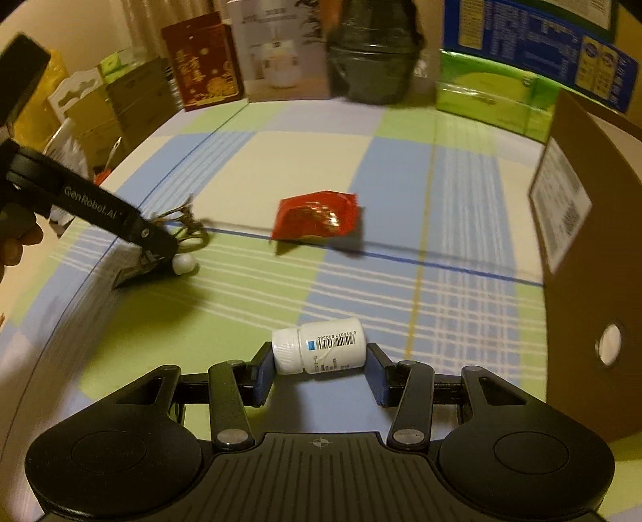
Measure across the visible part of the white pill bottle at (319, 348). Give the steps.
True size ~ 2.3 cm
Edges: (316, 322), (323, 372)
Size in pixels = sqrt((323 - 316)**2 + (372 - 322)**2) = 50 px
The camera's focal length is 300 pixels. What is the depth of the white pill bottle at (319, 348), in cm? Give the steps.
Depth = focal length * true size / size in pixels = 300 * 2.3 / 50 = 13.8 cm
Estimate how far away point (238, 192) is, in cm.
27.0
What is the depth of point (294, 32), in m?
0.304
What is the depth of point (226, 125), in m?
0.369
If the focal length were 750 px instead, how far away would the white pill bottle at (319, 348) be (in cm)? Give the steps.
Depth = focal length * true size / size in pixels = 750 * 2.3 / 50 = 34.5 cm
